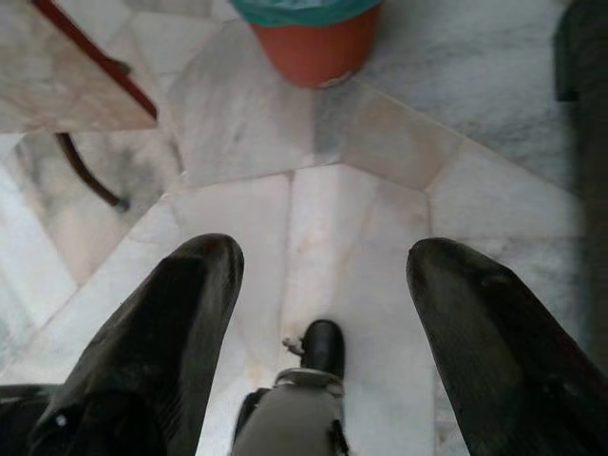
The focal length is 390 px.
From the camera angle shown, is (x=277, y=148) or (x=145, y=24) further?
(x=145, y=24)

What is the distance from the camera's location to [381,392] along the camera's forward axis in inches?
23.80

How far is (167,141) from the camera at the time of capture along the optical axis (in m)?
0.728

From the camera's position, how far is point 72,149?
589 mm

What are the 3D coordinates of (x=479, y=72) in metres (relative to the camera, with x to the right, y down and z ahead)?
(0.314, -0.263, 0.667)

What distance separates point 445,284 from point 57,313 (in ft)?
2.677

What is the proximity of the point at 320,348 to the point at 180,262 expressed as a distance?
551 mm

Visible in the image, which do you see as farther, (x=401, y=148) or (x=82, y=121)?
(x=401, y=148)

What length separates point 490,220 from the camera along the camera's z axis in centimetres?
62.8

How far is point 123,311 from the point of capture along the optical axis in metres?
0.066

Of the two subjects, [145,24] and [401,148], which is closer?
[401,148]

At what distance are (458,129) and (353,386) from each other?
47.1 centimetres

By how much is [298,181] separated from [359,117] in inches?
6.33

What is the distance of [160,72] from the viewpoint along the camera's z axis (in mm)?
757

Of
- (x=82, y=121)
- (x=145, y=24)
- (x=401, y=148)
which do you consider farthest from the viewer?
(x=145, y=24)

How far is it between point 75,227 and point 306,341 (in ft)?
1.633

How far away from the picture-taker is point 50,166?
2.484ft

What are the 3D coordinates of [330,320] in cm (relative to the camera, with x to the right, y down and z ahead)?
(4.5, 16.6, 63.1)

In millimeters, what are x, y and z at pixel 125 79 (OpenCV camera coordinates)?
(-179, -143, 380)

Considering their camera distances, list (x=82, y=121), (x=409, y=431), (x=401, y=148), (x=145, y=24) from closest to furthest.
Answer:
(x=82, y=121), (x=409, y=431), (x=401, y=148), (x=145, y=24)

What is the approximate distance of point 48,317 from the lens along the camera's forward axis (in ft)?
2.332

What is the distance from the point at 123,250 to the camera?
709mm

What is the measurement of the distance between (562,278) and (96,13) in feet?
3.411
